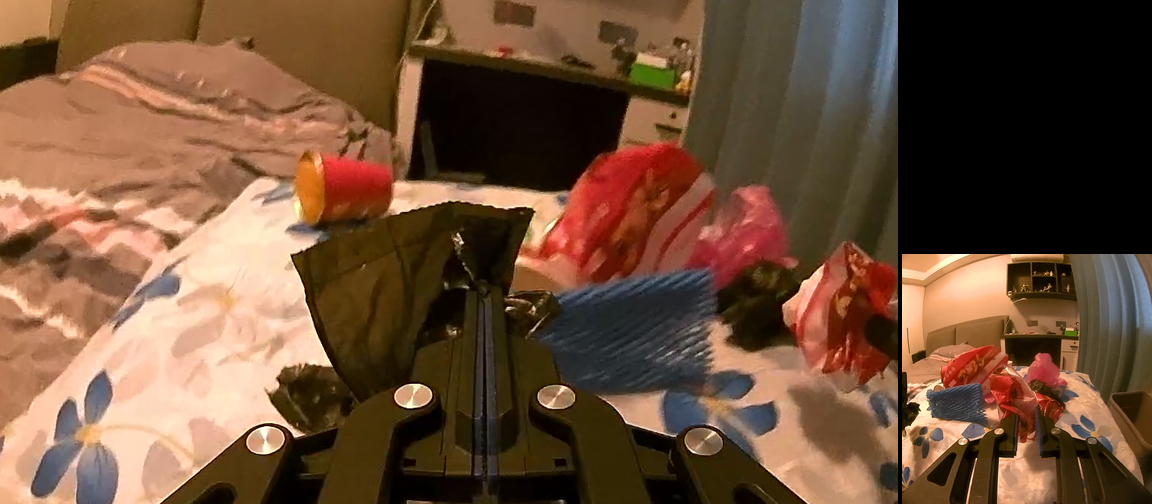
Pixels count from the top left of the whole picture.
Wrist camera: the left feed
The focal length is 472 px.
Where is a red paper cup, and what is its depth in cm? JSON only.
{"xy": [344, 185], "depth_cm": 42.1}
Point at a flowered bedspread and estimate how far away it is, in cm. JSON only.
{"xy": [180, 339], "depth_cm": 24.7}
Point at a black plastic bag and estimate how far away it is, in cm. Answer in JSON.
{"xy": [398, 292], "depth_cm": 12.5}
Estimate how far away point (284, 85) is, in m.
1.479
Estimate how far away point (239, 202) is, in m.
0.509
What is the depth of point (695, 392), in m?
0.263
